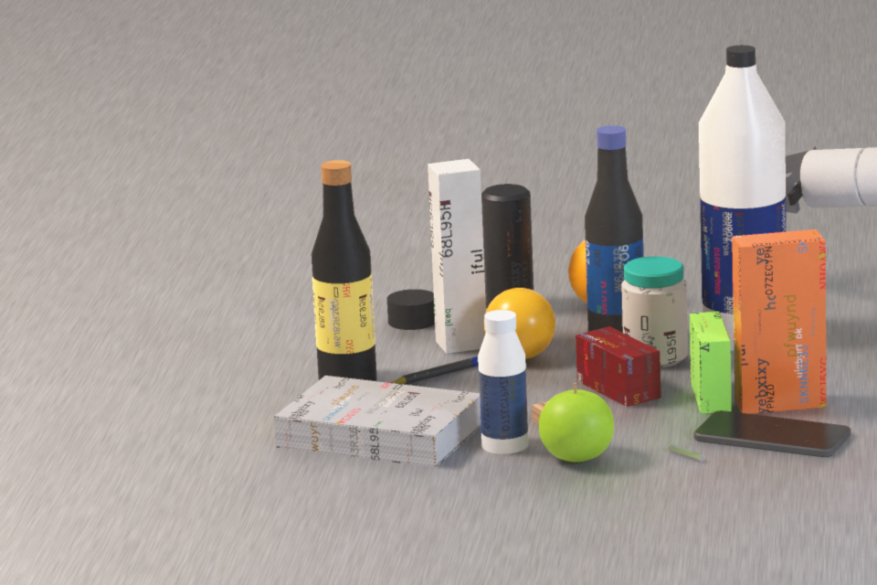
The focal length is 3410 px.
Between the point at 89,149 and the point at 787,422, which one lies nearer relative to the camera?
the point at 787,422

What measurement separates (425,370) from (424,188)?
650mm

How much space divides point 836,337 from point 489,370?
468 mm

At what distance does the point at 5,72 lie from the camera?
184.54 inches

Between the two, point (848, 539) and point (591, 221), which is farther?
point (591, 221)

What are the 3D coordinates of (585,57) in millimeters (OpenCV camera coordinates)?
(199, -320, 4636)

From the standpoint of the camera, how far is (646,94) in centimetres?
444.9

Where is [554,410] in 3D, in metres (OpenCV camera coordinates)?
(0.110, 0.112, 3.236)

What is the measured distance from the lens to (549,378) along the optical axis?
3476 mm

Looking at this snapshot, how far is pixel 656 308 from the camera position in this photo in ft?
11.37

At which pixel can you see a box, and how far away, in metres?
[618,366], 3.387 metres

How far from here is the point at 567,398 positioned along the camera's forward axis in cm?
324.1

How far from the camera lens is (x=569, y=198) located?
404.2 cm

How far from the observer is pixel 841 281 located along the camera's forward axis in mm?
3722

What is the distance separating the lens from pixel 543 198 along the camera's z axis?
404.6 centimetres

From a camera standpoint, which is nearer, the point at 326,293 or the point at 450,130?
the point at 326,293

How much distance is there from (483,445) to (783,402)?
0.998 feet

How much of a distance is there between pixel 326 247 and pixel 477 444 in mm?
270
